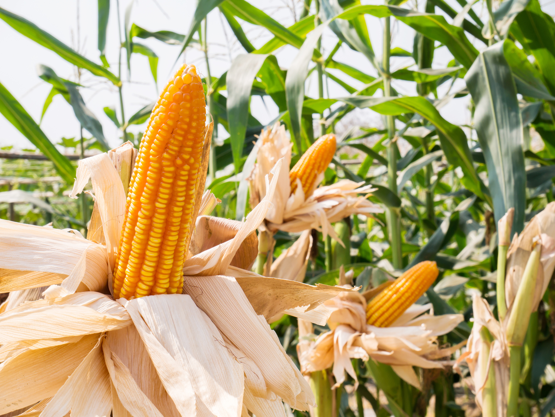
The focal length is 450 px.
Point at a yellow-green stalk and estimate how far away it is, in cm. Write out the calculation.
Pixel: (503, 259)
Edge pixels: (499, 320), (509, 208)
Span in pixels = √((509 − 499)² + (320 − 208)²) = 112 px
True span ≈ 13.2 cm
Depth = focal length × true span / span in pixels = 450 × 13.2 / 112 = 53.0 cm
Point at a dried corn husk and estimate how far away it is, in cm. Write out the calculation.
Pixel: (375, 339)
Edge pixels: (304, 344), (463, 319)
Span in pixels = √((463 − 304)² + (344 − 319)²) = 161 px
True span ≈ 19.0 cm
Depth = focal length × true span / span in pixels = 450 × 19.0 / 161 = 53.1 cm
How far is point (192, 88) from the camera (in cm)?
28.2
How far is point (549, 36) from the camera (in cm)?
67.6
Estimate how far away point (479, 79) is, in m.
0.55
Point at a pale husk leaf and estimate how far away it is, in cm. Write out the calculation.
Pixel: (245, 331)
Edge pixels: (200, 276), (305, 408)
Span in pixels = √((305 − 200)² + (408 − 276)²) = 169 px
True span ≈ 11.5 cm
Depth = focal length × true span / span in pixels = 450 × 11.5 / 169 = 30.6 cm
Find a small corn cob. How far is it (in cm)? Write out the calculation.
Pixel: (163, 191)
Edge pixels: (140, 296), (190, 65)
Span in pixels = √((190 − 140)² + (296 − 65)²) = 236 px
True span ≈ 15.8 cm
Depth = focal length × true span / span in pixels = 450 × 15.8 / 236 = 30.1 cm
